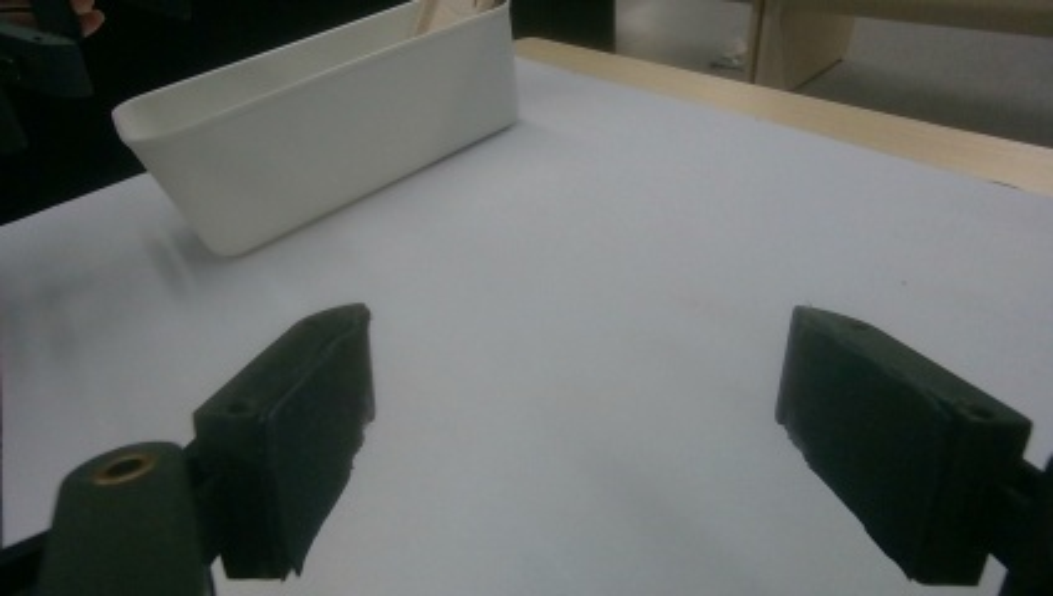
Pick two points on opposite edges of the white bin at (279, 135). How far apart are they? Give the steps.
Physical size ≈ 25.7 cm
Opposite edges: (162, 183), (512, 63)
Size in pixels = √((512 − 162)² + (183 − 63)²) = 370 px
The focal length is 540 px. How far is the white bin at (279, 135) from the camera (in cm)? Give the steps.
Depth = focal length × physical size ÷ size in pixels = 540 × 25.7 ÷ 370 = 37.5 cm
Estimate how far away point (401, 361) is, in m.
0.278
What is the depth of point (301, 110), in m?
0.344
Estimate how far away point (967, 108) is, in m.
1.647
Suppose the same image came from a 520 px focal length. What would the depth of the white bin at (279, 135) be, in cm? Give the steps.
Depth = focal length × physical size ÷ size in pixels = 520 × 25.7 ÷ 370 = 36.1 cm
